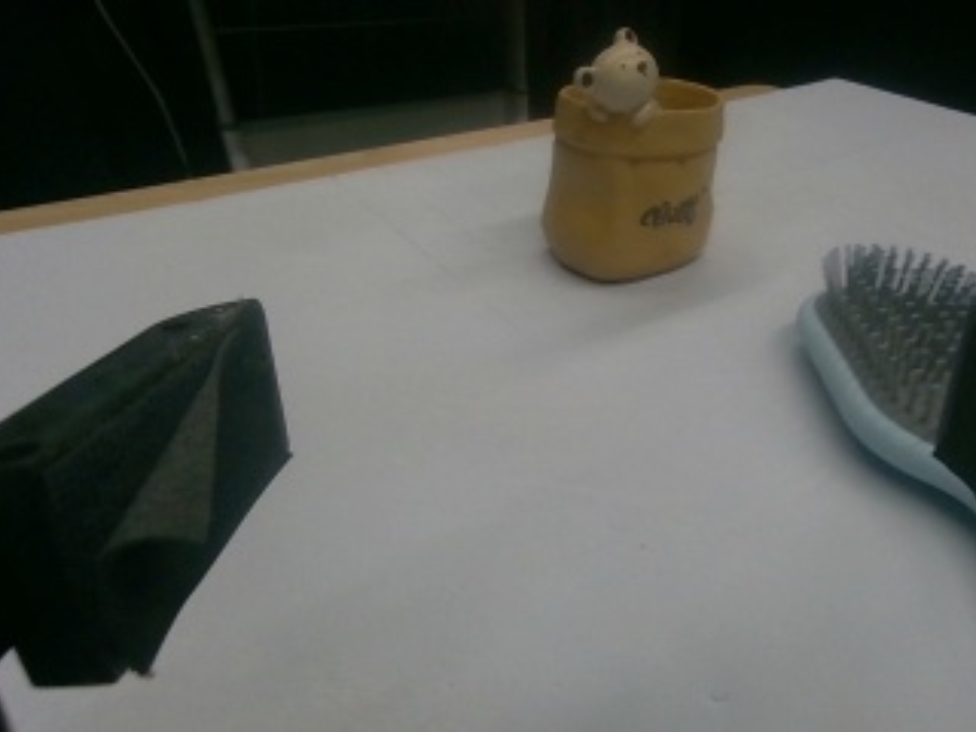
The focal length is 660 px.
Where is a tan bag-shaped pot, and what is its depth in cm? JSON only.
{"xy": [632, 184], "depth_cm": 28.9}
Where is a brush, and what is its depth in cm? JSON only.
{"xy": [879, 327], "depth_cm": 23.9}
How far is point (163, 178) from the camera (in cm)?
149.2
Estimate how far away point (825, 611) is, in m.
0.17
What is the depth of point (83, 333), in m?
0.27
